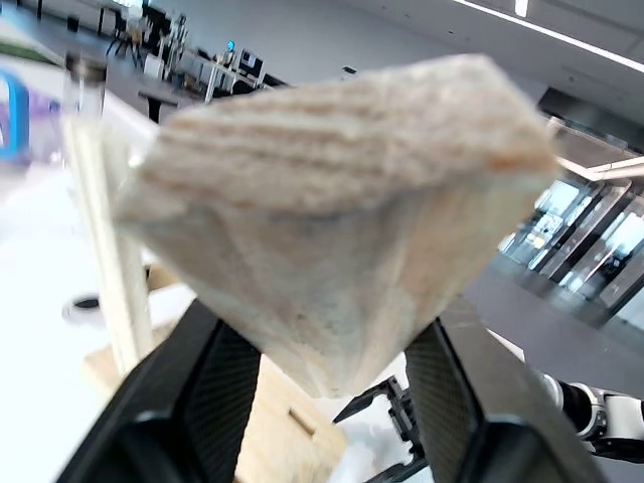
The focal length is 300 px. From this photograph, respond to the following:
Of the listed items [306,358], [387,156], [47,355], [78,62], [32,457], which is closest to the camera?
[387,156]

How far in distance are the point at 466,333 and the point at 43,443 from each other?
32.9cm

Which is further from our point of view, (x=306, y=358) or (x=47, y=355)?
(x=47, y=355)

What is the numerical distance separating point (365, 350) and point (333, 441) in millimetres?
293

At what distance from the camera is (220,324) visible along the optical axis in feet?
0.215

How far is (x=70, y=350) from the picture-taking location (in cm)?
30.3

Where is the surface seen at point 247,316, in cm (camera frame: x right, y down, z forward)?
(-1.7, 1.1, 6.3)

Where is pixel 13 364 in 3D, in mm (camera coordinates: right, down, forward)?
(-284, 92, 270)

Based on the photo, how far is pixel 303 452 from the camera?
294mm

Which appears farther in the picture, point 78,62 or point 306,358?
point 78,62

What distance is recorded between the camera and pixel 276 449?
28.6cm

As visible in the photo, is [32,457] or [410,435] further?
[410,435]

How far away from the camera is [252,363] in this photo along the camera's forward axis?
0.264ft

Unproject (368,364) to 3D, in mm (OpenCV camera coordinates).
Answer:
(11, 27, 81)

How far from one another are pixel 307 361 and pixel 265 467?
25.3cm

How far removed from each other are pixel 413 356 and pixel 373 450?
0.336m

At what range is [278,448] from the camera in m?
0.288

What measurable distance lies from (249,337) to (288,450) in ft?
0.892

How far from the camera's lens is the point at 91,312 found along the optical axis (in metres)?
0.346

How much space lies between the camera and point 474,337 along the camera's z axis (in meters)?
0.062

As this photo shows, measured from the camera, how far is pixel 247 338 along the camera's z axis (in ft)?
0.240

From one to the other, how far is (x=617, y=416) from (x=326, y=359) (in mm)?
415

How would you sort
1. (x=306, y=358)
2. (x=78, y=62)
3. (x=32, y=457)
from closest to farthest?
(x=306, y=358)
(x=32, y=457)
(x=78, y=62)
